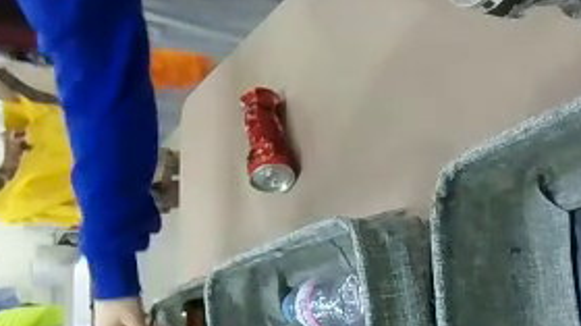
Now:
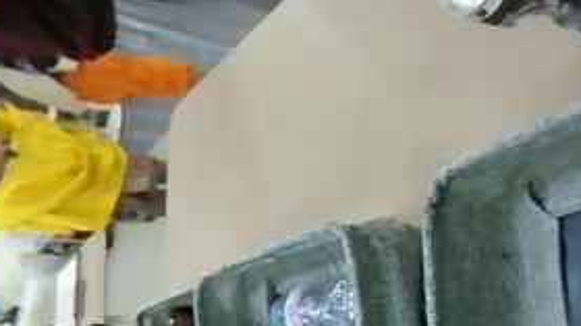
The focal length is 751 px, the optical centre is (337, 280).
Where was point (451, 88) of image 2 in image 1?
[460, 79]
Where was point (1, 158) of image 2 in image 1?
[15, 151]
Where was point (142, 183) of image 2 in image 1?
[157, 174]
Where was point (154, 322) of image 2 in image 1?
[167, 315]
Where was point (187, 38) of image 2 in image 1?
[200, 30]
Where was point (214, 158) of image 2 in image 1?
[226, 150]
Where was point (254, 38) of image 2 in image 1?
[263, 29]
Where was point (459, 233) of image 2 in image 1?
[468, 227]
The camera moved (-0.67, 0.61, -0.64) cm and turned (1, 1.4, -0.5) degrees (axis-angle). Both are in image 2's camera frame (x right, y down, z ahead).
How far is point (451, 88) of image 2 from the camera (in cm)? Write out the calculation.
In image 1: (460, 79)
Lens distortion: too large to triangulate
Depth by eye ≈ 59.3 cm
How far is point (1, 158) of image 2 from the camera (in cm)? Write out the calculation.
In image 1: (15, 151)
Lens distortion: too large to triangulate
Depth by eye ≈ 233.9 cm
